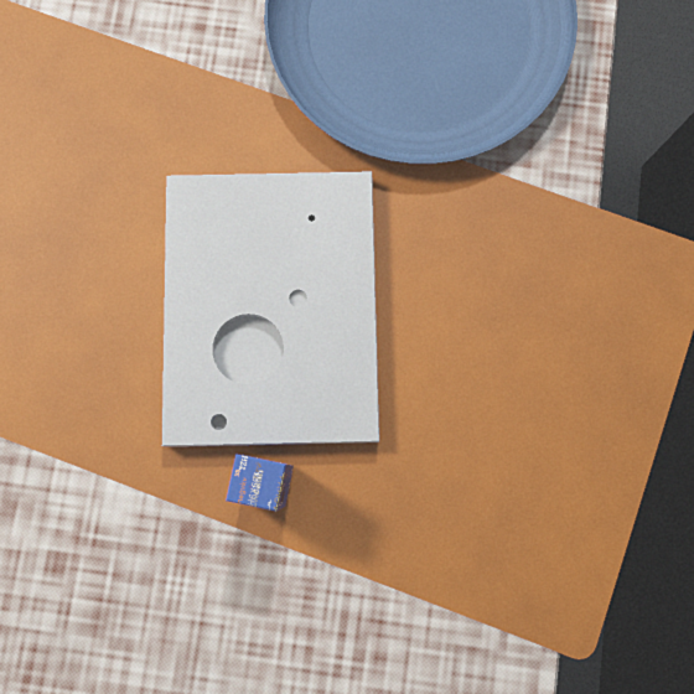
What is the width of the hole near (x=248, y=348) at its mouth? 1.7 inches
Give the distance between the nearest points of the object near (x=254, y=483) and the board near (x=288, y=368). 0.3 inches
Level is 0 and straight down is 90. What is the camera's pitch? 81 degrees
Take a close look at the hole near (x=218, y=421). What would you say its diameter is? 0.4 inches
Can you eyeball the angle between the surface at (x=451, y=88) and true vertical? 90 degrees
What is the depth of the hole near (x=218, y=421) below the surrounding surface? 0.3 inches
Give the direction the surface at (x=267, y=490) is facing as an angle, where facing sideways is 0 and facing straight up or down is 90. 90 degrees
